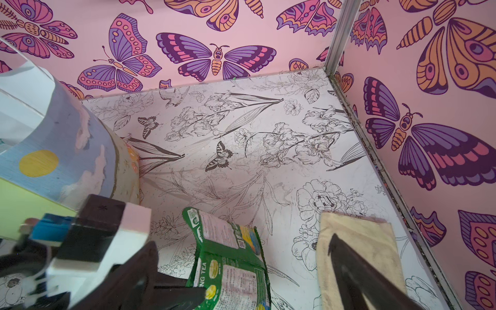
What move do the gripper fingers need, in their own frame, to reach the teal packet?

1.8 cm left, 12.6 cm down and 7.0 cm forward from the fingertips.

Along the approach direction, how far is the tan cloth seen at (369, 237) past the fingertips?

16.2 cm in the pointing direction.

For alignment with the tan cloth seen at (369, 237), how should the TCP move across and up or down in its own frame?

The in-plane displacement from the gripper axis to the tan cloth seen at (369, 237) amounts to 23.1 cm right and 18.7 cm down.

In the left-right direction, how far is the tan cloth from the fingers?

I'd say 23.1 cm right.

